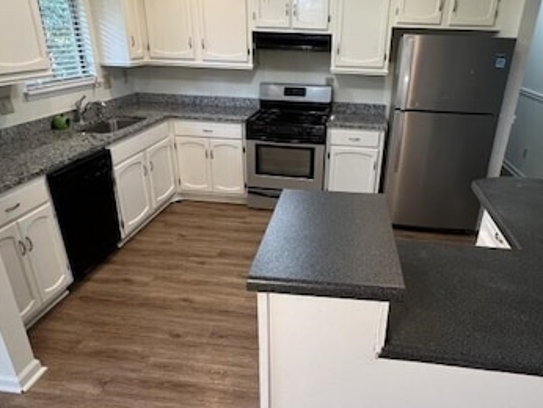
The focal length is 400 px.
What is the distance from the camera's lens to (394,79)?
146 inches

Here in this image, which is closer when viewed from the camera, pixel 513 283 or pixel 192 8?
pixel 513 283

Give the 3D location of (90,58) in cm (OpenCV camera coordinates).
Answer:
(-154, -125, 361)

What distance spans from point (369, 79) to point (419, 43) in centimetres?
89

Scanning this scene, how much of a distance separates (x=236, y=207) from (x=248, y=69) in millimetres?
1357

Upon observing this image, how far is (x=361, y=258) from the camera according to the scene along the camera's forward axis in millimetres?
1051

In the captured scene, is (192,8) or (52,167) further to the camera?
(192,8)

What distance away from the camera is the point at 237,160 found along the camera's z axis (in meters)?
3.83

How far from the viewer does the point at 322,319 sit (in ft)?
3.36

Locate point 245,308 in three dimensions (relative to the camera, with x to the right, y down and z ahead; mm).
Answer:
(-148, 666, 2532)

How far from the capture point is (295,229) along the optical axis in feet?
3.98

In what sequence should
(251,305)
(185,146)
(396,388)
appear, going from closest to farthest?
(396,388) < (251,305) < (185,146)

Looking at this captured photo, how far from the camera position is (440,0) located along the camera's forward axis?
3.26 meters

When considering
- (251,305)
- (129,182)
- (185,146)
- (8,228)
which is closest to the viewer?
(8,228)

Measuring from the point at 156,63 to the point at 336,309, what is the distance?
351cm

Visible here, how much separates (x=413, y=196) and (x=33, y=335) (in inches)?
115

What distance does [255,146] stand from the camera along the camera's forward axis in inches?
144

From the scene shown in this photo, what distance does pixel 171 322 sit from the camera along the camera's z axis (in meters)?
2.44

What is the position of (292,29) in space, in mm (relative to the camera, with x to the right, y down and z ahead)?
(213, -1557, 3577)

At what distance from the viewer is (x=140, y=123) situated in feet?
11.1

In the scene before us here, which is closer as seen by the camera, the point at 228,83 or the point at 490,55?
the point at 490,55

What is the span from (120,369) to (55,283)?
2.55 feet

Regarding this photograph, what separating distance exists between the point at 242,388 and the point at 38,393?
97 centimetres
